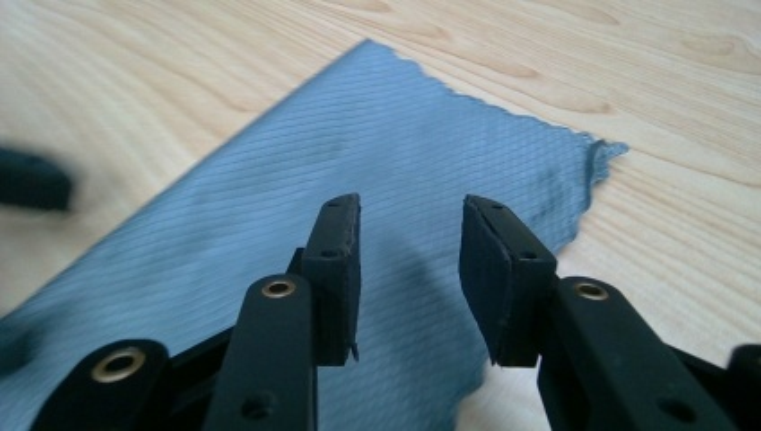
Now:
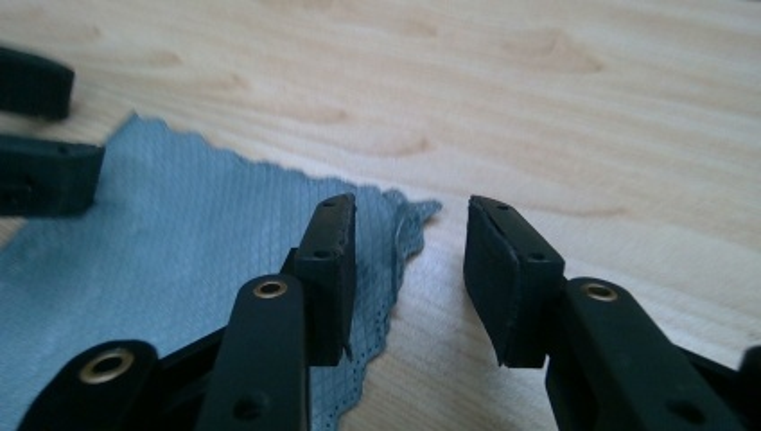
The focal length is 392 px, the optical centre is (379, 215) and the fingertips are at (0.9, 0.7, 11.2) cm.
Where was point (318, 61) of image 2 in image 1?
[512, 29]
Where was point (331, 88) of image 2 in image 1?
[523, 52]
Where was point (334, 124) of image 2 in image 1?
[527, 79]
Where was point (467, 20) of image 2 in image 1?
[649, 16]
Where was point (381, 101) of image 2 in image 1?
[568, 68]
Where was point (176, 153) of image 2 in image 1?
[397, 73]
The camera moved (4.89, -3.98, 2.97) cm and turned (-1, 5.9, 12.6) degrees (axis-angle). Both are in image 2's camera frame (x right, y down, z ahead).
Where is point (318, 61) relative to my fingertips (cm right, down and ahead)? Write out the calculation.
In image 1: (512, 29)
Lens distortion: small
With the camera's turn undone = (512, 29) rotated by (1, -5.9, -12.6) degrees = (426, 5)
Disparity in x = 426 − 318 = 108 px
Pixels from centre = 426 − 379 = 47 px
Depth = (focal length × move right − pixels from centre × move ahead) / disparity = (392 × 4.89 − 47 × 2.97) / 108 = (1916.88 − 139.59) / 108 = 1777.29 / 108 = 16.5 cm
Right of the camera = (x − centre x) × depth / focal length = (318 − 379) × 16.5 / 392 = -2.6 cm
Down from the camera = (y − centre y) × depth / focal length = (61 − 215) × 16.5 / 392 = -6.5 cm
Offset = (right, down, depth) − fingertips = (-2.6, -6.5, 16.5) − (0.9, 0.7, 11.2) = (-3.5, -7.2, 5.3) cm
Between the fingers? no
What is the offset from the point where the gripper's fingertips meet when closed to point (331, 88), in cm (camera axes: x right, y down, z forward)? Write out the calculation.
In image 1: (523, 52)
Lens distortion: small
With the camera's turn undone = (523, 52) rotated by (1, -5.9, -12.6) degrees = (441, 26)
Disparity in x = 441 − 331 = 110 px
Pixels from centre = 441 − 379 = 62 px
Depth = (focal length × move right − pixels from centre × move ahead) / disparity = (392 × 4.89 − 62 × 2.97) / 110 = (1916.88 − 184.14) / 110 = 1732.74 / 110 = 15.8 cm
Right of the camera = (x − centre x) × depth / focal length = (331 − 379) × 15.8 / 392 = -1.9 cm
Down from the camera = (y − centre y) × depth / focal length = (88 − 215) × 15.8 / 392 = -5.1 cm
Offset = (right, down, depth) − fingertips = (-1.9, -5.1, 15.8) − (0.9, 0.7, 11.2) = (-2.8, -5.8, 4.6) cm
Between the fingers? no
